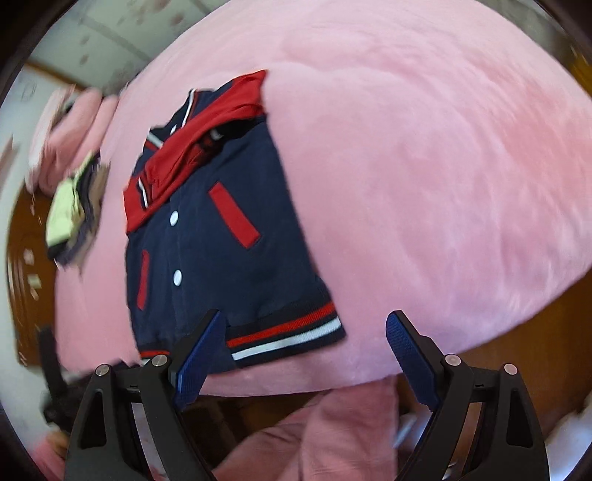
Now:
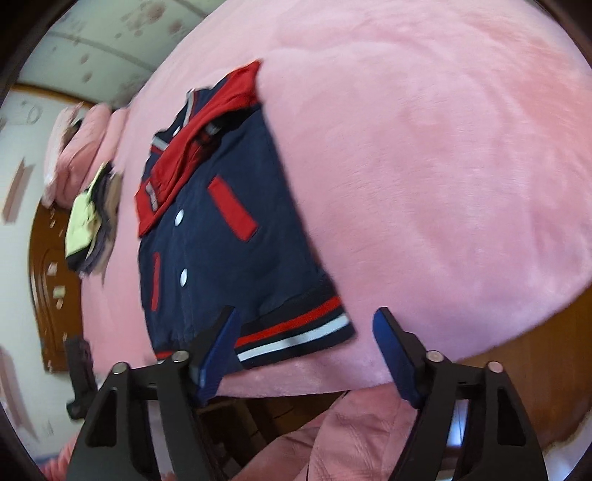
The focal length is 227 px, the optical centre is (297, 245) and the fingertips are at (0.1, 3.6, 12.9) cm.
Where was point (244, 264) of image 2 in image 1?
[244, 270]
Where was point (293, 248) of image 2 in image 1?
[294, 259]
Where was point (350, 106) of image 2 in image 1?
[354, 132]
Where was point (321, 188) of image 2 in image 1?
[322, 207]
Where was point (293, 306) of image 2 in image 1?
[292, 310]
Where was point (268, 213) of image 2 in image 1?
[271, 225]
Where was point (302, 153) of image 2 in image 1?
[306, 171]
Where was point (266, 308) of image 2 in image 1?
[264, 311]
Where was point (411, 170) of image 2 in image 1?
[403, 198]
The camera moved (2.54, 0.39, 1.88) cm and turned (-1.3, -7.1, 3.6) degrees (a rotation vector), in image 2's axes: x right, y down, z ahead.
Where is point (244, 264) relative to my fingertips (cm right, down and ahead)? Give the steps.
Same point in image 1: (244, 270)
Lens distortion: small
With the camera's turn undone = (244, 270) rotated by (1.3, 7.1, -3.6) degrees = (275, 267)
Disparity in x = 275 - 244 = 31 px
Pixels from centre = 275 - 297 = -22 px
Depth = (focal length · move right - pixels from centre · move ahead) / disparity = (227 · 2.54 - (-22) · 1.88) / 31 = (576.58 - (-41.36)) / 31 = 617.94 / 31 = 19.9 cm
Right of the camera ≈ -4.8 cm
Down from the camera ≈ 1.7 cm
From the fingertips = (right, down, depth) - fingertips = (-4.8, 1.7, 19.9) - (0.1, 3.6, 12.9) = (-4.9, -1.9, 7.0) cm
Would the fingertips close on that exact spot? no
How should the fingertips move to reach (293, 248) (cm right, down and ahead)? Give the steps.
Same point in image 1: (294, 259)
Lens distortion: small
With the camera's turn undone = (294, 259) rotated by (1.3, 7.1, -3.6) degrees = (323, 253)
Disparity in x = 323 - 293 = 30 px
Pixels from centre = 323 - 297 = 26 px
Depth = (focal length · move right - pixels from centre · move ahead) / disparity = (227 · 2.54 - 26 · 1.88) / 30 = (576.58 - 48.88) / 30 = 527.7 / 30 = 17.6 cm
Right of the camera = (x - centre x) · depth / focal length = (293 - 297) · 17.6 / 227 = -0.3 cm
Down from the camera = (y - centre y) · depth / focal length = (248 - 245) · 17.6 / 227 = 0.2 cm
From the fingertips = (right, down, depth) - fingertips = (-0.3, 0.2, 17.6) - (0.1, 3.6, 12.9) = (-0.4, -3.4, 4.7) cm
Would the fingertips close on that exact spot? no
